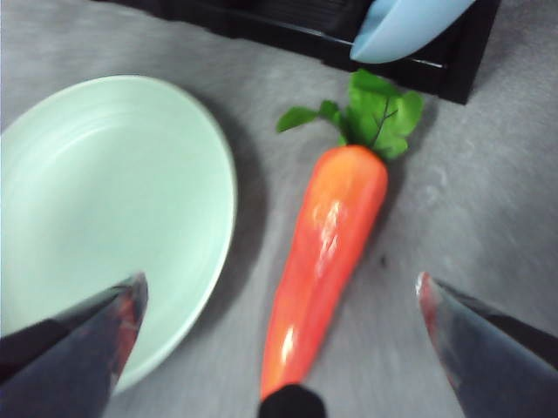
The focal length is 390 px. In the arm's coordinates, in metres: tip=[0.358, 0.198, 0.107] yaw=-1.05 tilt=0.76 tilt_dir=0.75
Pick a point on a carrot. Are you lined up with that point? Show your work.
Carrot: pixel (327, 261)
Where the gripper would land if lowered vertically: (313, 307)
Gap right in the image ≈ 0.008 m
Gap up in the image ≈ 0.022 m
Image right, in the arm's axes = (cos(yaw), sin(yaw)) = (cos(-1.05), sin(-1.05)) = (0.498, -0.867)
Image up, in the arm's axes = (-sin(yaw), cos(yaw)) = (0.867, 0.498)
Move = gap right · image right + gap up · image up = 0.008 · (0.498, -0.867) + 0.022 · (0.867, 0.498) = (0.023, 0.004) m
Target = tip + move = (0.358, 0.198) + (0.023, 0.004) = (0.381, 0.202) m
Length of the move = √(0.023² + 0.004²) = 0.023 m
Lined up (within 0.02 m)? 0.023 ≥ 0.02, so no
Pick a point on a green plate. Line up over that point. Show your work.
Green plate: pixel (105, 218)
Where the gripper would land if lowered vertically: (313, 307)
Gap right in the image ≈ -0.143 m
Gap up in the image ≈ 0.064 m
Image right, in the arm's axes = (cos(yaw), sin(yaw)) = (cos(-1.05), sin(-1.05)) = (0.498, -0.867)
Image up, in the arm's axes = (-sin(yaw), cos(yaw)) = (0.867, 0.498)
Move = gap right · image right + gap up · image up = -0.143 · (0.498, -0.867) + 0.064 · (0.867, 0.498) = (-0.016, 0.156) m
Target = tip + move = (0.358, 0.198) + (-0.016, 0.156) = (0.342, 0.354) m
Length of the move = √((-0.016)² + 0.156²) = 0.157 m
Already lined up (within 0.02 m)? 0.157 ≥ 0.02, so no
